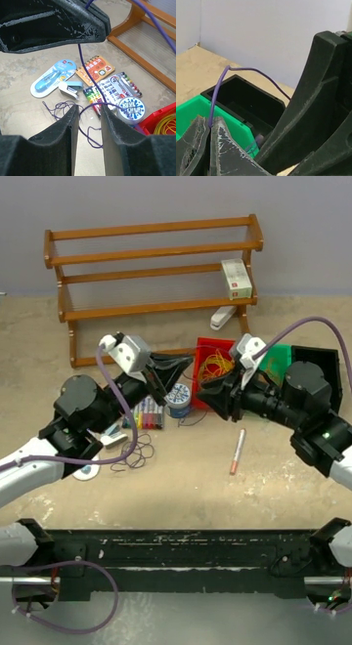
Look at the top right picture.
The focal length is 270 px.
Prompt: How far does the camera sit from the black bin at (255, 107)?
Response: 64.5cm or so.

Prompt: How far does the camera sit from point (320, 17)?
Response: 69.4cm or so.

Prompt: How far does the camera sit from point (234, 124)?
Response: 51.8cm or so.

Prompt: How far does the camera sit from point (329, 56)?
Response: 17.3cm or so.

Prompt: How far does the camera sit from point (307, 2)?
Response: 69.3cm or so.

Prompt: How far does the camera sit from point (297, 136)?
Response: 19.1cm or so.

